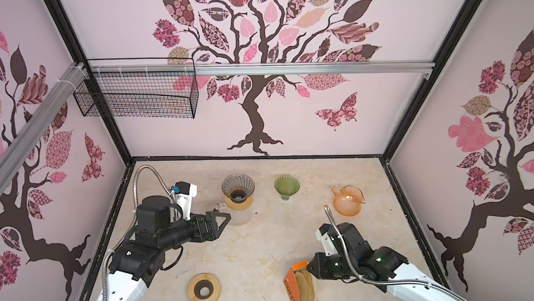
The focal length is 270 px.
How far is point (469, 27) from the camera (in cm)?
82.5
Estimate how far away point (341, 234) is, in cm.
62.2
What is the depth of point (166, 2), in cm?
79.7
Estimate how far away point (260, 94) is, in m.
1.053
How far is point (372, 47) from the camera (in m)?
0.916
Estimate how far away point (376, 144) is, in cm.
125.5
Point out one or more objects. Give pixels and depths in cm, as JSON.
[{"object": "green glass dripper", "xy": [286, 185], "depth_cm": 107.5}, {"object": "black wire basket", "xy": [169, 88], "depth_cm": 96.2}]
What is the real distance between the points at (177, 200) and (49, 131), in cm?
45.9
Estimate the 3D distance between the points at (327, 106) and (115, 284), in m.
0.959
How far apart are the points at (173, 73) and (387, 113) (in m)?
0.876
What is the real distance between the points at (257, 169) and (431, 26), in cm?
77.4
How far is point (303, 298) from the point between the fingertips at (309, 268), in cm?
9.1
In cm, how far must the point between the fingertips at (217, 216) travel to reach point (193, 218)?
10.9
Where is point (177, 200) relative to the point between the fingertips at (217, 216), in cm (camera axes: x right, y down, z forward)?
-8.4, -4.9, -8.6
